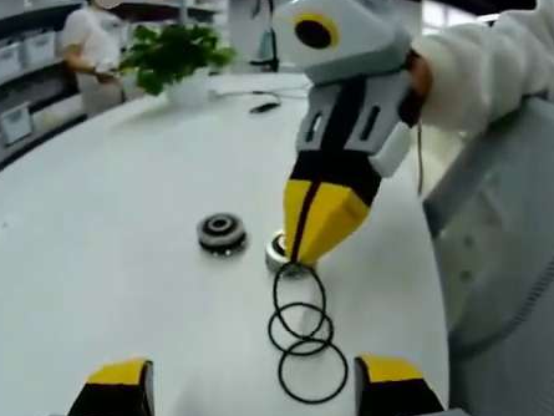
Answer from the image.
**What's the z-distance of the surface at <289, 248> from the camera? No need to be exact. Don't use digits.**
Fifteen centimetres

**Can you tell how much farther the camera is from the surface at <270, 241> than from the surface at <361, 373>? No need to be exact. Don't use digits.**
Twelve centimetres

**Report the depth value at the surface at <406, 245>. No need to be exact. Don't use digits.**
Twenty-four centimetres

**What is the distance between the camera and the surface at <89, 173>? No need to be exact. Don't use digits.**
Thirty-nine centimetres

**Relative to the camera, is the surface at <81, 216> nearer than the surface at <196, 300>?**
Nope

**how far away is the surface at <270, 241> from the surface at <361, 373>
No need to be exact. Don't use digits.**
Fourteen centimetres

